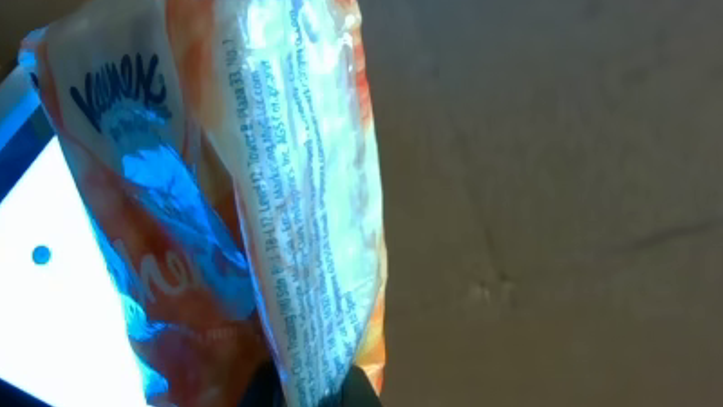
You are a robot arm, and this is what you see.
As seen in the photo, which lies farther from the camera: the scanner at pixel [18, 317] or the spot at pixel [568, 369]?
spot at pixel [568, 369]
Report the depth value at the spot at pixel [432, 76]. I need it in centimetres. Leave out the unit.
20.2
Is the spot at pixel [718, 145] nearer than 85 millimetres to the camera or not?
no
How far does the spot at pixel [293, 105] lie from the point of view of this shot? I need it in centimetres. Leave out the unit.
7.3
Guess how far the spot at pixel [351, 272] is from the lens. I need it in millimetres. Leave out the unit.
86
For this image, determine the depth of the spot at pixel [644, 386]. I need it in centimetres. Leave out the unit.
27.3
